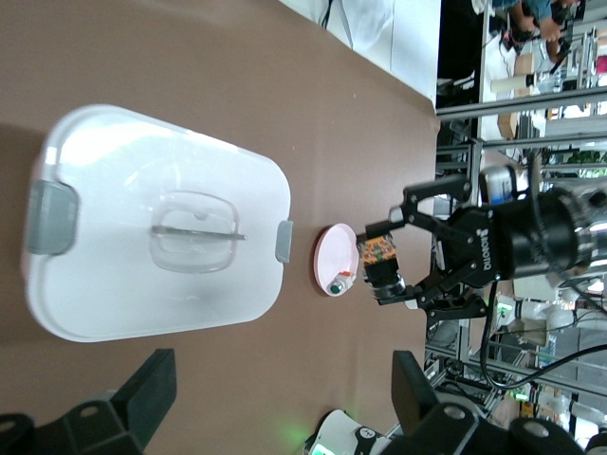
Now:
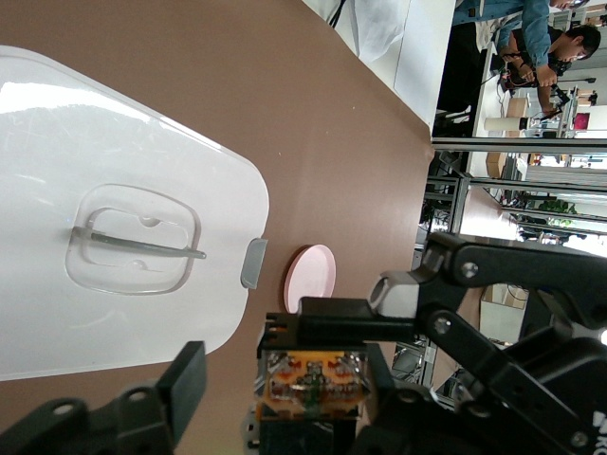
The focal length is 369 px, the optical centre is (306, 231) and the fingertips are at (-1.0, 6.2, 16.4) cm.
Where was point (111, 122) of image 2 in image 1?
[166, 146]
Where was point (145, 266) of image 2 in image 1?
[203, 251]
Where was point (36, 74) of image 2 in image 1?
[115, 121]
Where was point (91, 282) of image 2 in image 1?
[169, 266]
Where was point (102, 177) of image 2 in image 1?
[165, 187]
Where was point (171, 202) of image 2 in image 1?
[214, 199]
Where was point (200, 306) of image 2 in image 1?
[248, 278]
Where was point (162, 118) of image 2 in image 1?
[198, 135]
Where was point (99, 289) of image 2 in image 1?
[175, 270]
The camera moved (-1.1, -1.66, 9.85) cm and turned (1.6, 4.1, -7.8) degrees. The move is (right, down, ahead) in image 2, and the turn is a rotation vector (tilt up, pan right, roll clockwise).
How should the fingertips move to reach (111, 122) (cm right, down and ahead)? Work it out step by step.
In image 1: (166, 146)
Lens distortion: small
Corrected for the turn = (166, 146) rotated by (-1.6, -4.1, 7.8) degrees = (149, 134)
Parallax in x = 149 − 111 = 38 px
Pixels from centre = 149 − 306 = -157 px
Depth = (focal length × move right − pixels from centre × move ahead) / parallax = (369 × (-1.1) − (-157) × 9.85) / 38 = (-405.9 − (-1546.45)) / 38 = 1140.55 / 38 = 30.0 cm
Right of the camera ≈ -16.0 cm
Down from the camera ≈ -9.0 cm
From the fingertips = (right, down, depth) − fingertips = (-16.0, -9.0, 30.0) − (-1.0, 6.2, 16.4) = (-15.0, -15.2, 13.6) cm
Between the fingers? no
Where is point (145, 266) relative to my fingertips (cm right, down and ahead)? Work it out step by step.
In image 1: (203, 251)
Lens distortion: small
Corrected for the turn = (203, 251) rotated by (-1.6, -4.1, 7.8) degrees = (171, 246)
Parallax in x = 171 − 145 = 26 px
Pixels from centre = 171 − 306 = -135 px
Depth = (focal length × move right − pixels from centre × move ahead) / parallax = (369 × (-1.1) − (-135) × 9.85) / 26 = (-405.9 − (-1329.75)) / 26 = 923.85 / 26 = 35.5 cm
Right of the camera = (x − centre x) × depth / focal length = (145 − 306) × 35.5 / 369 = -15.5 cm
Down from the camera = (y − centre y) × depth / focal length = (266 − 231) × 35.5 / 369 = 3.4 cm
From the fingertips = (right, down, depth) − fingertips = (-15.5, 3.4, 35.5) − (-1.0, 6.2, 16.4) = (-14.5, -2.8, 19.1) cm
Between the fingers? no
